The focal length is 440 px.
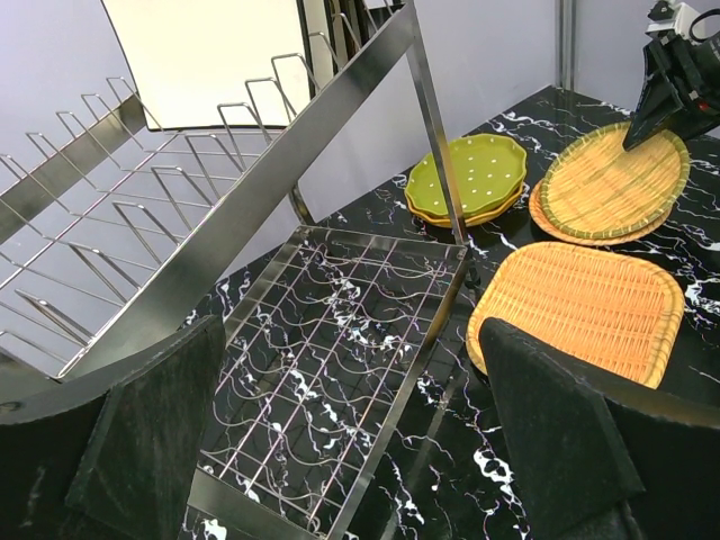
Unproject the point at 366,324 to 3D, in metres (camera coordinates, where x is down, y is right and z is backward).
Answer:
(0.071, 0.006, -0.622)

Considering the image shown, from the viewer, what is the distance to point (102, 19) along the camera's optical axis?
51.7 cm

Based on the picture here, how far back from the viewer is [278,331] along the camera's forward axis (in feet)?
2.188

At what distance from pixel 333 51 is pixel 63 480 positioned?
31.0 cm

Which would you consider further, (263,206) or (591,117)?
(591,117)

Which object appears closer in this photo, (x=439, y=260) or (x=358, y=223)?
(x=439, y=260)

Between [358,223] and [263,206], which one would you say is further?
[358,223]

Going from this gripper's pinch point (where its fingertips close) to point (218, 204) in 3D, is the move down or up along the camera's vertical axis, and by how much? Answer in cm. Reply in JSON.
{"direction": "up", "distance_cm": 5.7}

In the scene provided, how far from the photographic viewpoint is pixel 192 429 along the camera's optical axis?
11.8 centimetres

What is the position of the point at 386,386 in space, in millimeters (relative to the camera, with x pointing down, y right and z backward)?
(140, 31, -546)

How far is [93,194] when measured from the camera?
616mm

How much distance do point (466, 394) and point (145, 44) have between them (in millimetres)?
474

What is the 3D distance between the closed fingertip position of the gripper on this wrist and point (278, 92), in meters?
0.241

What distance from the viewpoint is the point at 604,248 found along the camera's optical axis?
0.576 meters

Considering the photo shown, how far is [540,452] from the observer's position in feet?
0.339

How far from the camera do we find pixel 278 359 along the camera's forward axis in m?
0.630

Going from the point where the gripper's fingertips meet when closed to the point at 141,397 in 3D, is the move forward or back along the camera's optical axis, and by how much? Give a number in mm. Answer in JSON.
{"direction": "back", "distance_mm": 59}

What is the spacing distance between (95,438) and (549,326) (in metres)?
0.505

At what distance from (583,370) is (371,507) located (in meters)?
0.426

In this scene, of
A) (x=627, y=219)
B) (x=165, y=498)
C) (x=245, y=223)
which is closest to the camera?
(x=165, y=498)

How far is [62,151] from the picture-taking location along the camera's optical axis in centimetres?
38.1

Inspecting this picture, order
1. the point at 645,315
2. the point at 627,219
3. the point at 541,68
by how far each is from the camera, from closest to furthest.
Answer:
the point at 645,315 → the point at 627,219 → the point at 541,68

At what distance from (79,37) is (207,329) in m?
0.567

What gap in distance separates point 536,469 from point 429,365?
44.9 cm

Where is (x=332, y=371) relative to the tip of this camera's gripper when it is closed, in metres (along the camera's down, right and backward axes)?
(0.111, -0.037, -0.438)

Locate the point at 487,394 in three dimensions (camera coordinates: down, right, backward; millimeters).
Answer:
(137, 144, -499)

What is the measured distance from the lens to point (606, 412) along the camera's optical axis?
0.251 ft
